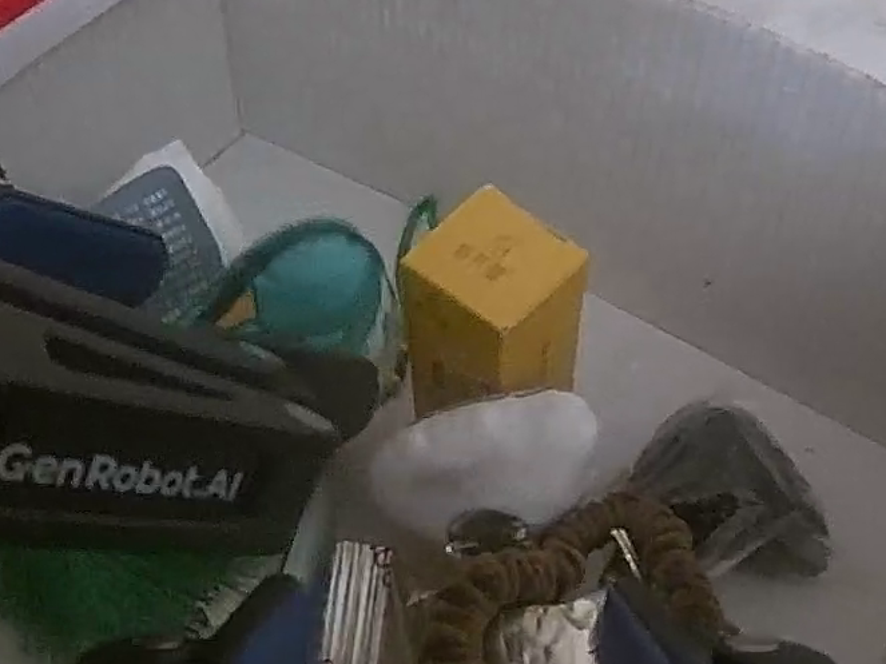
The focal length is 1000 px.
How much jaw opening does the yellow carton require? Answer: 1.6 in
